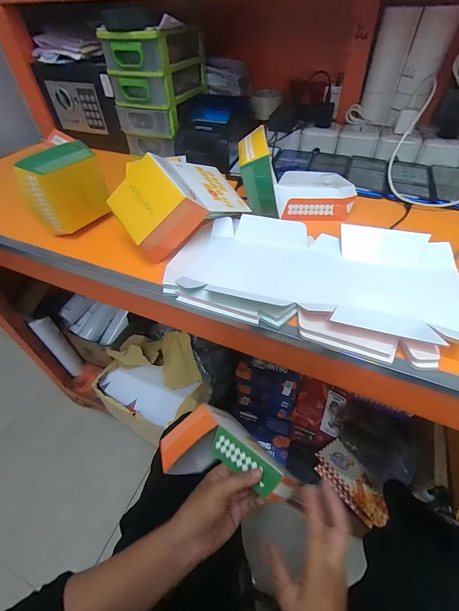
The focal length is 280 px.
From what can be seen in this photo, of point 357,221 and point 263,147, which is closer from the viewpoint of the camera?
point 263,147

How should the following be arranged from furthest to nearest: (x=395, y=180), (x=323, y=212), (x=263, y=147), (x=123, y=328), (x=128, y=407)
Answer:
1. (x=123, y=328)
2. (x=128, y=407)
3. (x=395, y=180)
4. (x=323, y=212)
5. (x=263, y=147)

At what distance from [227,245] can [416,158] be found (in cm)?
49.1

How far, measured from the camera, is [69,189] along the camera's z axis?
0.418m

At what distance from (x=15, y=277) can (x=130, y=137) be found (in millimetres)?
474

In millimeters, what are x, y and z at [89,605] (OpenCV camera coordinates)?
(-136, 292, 275)

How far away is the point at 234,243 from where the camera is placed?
0.416 meters

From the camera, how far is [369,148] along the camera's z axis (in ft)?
2.025

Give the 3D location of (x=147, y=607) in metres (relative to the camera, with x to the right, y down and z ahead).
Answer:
(-0.082, 0.303, 0.283)

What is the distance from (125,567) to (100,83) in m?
0.835

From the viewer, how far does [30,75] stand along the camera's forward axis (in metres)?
0.684

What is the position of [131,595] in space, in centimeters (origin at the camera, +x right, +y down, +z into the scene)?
(-9.7, 28.8, 28.0)

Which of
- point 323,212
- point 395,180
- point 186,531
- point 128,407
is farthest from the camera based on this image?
point 128,407

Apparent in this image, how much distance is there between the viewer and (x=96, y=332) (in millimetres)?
1016

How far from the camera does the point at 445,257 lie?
0.345m

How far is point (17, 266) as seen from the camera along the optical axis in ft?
2.444

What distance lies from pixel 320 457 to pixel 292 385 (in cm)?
21.3

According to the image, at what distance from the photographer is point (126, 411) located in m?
0.811

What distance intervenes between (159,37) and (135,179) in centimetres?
34.8

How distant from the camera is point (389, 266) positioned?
1.194 ft

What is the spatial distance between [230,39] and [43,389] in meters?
1.380

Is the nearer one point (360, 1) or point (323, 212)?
point (323, 212)

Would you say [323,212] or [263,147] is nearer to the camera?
[263,147]
